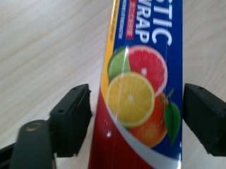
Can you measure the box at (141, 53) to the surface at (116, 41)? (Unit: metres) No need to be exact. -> 0.02 m.
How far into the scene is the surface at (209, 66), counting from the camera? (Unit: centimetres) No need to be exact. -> 15 cm.
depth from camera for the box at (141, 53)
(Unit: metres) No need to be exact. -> 0.10 m.
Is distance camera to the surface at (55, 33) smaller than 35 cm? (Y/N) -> Y.
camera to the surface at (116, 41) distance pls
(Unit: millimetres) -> 86 mm.
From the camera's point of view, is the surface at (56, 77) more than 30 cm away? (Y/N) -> N.
